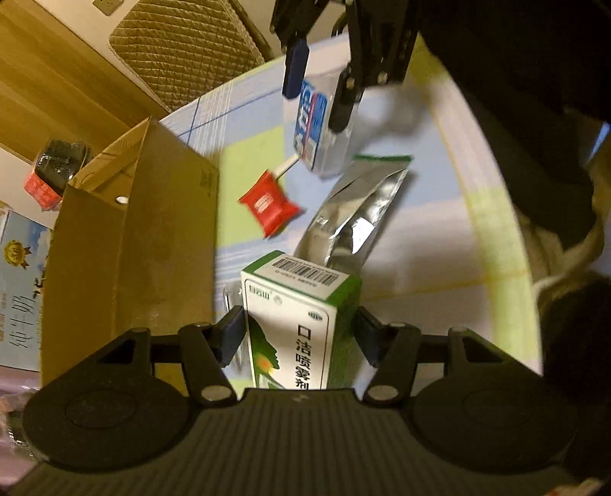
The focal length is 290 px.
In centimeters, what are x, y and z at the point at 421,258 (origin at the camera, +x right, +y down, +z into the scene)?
(9.9, 1.4, 21.4)

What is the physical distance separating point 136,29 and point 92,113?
11.95 inches

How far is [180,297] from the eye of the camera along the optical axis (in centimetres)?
23.7

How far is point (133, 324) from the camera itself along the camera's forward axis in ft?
0.589

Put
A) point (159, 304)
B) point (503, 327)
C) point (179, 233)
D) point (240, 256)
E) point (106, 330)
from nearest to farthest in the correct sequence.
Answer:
point (503, 327)
point (159, 304)
point (179, 233)
point (240, 256)
point (106, 330)

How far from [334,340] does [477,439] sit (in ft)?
0.247

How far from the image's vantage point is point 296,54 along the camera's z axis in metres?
0.200

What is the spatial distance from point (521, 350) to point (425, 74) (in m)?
0.297

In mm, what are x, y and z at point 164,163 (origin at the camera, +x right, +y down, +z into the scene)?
(-138, -79, 257)

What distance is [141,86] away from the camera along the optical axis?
77.7cm

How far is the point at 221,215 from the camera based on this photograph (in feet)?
1.065

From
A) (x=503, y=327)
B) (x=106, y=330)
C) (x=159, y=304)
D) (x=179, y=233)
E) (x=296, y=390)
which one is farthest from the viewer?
(x=106, y=330)

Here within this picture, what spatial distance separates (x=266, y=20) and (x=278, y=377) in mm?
932

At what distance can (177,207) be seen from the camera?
26.4 cm

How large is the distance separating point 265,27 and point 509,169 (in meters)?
0.816

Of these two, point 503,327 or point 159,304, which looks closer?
point 503,327

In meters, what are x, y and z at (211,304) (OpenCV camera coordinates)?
(-0.091, 0.065, 0.275)

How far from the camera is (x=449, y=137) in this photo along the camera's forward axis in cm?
23.0

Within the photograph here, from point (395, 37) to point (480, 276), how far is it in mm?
181

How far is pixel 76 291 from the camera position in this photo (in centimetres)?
29.8

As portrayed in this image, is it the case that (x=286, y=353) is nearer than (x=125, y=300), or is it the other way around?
(x=286, y=353)

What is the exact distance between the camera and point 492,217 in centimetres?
19.6
